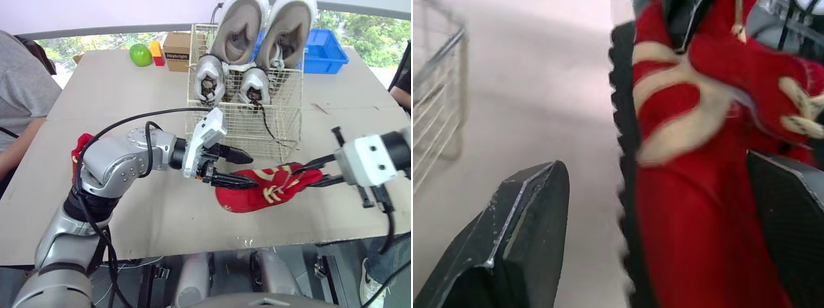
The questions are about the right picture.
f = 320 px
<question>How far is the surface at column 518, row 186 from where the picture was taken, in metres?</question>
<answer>Roughly 0.074 metres from the viewpoint.</answer>
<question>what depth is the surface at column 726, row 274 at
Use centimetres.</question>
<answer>8.4 centimetres from the camera.</answer>
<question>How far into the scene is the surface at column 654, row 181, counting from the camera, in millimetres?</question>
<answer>The depth is 100 millimetres.</answer>
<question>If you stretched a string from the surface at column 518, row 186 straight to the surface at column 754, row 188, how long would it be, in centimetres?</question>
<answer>Best guess: 6.8 centimetres.</answer>
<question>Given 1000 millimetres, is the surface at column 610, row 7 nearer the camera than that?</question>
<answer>Yes.</answer>
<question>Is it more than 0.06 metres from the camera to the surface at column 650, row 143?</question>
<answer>Yes.</answer>
